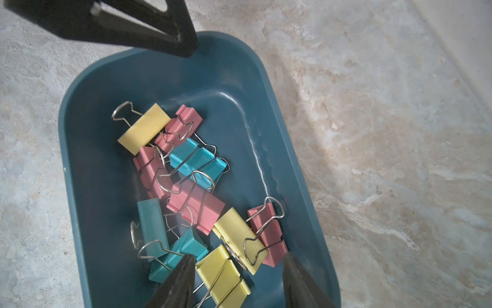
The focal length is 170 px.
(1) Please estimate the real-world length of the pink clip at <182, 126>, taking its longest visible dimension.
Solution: 5.2cm
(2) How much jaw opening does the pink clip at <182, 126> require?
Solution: 2.5cm
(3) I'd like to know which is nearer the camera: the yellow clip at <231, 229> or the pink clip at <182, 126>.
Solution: the yellow clip
